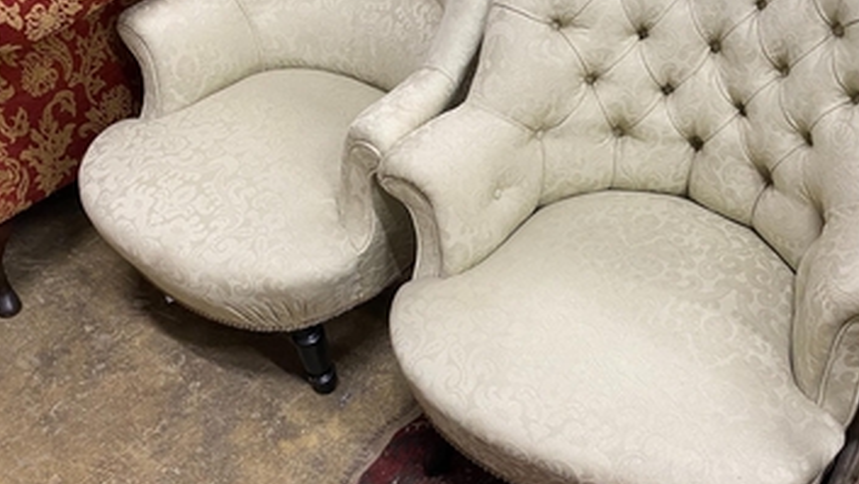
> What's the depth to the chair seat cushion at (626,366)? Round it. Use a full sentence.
The range from the camera to the chair seat cushion at (626,366) is 1.63 meters.
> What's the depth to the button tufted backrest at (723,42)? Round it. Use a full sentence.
The range from the camera to the button tufted backrest at (723,42) is 1.81 meters.
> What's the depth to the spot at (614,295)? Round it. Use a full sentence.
The range from the camera to the spot at (614,295) is 1.73 meters.
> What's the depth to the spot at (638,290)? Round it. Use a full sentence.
The range from the camera to the spot at (638,290) is 1.73 meters.
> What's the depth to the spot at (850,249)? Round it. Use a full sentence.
The range from the camera to the spot at (850,249) is 1.58 meters.
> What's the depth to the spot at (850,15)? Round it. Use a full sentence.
The range from the camera to the spot at (850,15) is 1.66 meters.
